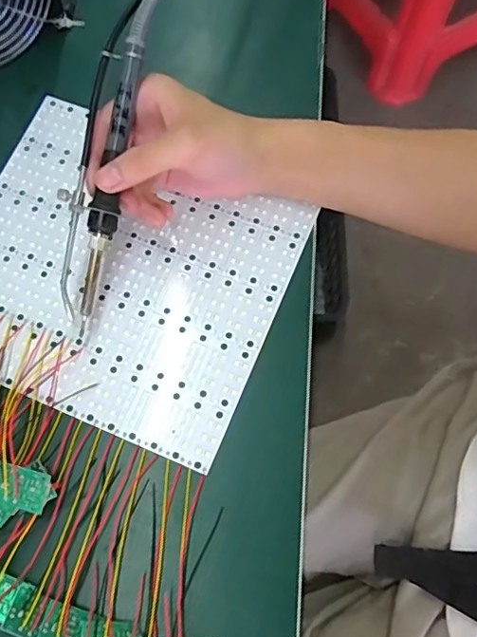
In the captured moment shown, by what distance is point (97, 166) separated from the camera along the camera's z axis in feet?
1.179

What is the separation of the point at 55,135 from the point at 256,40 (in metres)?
0.188

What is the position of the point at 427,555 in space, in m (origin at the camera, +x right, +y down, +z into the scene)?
(0.147, 0.189, 0.436)

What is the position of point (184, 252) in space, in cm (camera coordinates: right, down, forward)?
(-4.2, -4.7, 41.0)

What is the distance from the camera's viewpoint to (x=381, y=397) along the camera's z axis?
43.84 inches

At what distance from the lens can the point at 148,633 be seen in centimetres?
30.7

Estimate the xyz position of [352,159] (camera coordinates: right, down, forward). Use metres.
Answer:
(0.074, -0.105, 0.398)

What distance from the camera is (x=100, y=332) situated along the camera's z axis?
15.10 inches

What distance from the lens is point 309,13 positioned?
1.647 ft

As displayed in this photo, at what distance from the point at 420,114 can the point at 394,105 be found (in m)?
0.071

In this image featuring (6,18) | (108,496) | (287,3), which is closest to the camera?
(108,496)

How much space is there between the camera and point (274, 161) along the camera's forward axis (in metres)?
0.387

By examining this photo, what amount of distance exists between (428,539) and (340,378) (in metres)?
0.680

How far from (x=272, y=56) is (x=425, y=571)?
44.2cm

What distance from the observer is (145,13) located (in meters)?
0.361

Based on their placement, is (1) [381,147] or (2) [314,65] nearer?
(1) [381,147]

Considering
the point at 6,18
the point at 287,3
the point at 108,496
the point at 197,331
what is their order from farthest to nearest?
the point at 287,3
the point at 6,18
the point at 197,331
the point at 108,496

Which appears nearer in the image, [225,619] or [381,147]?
[225,619]

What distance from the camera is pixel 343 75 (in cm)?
137.6

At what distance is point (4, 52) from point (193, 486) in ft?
1.230

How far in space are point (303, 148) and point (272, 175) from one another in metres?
0.027

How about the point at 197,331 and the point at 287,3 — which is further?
the point at 287,3

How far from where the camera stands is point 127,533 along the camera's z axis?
1.098 ft
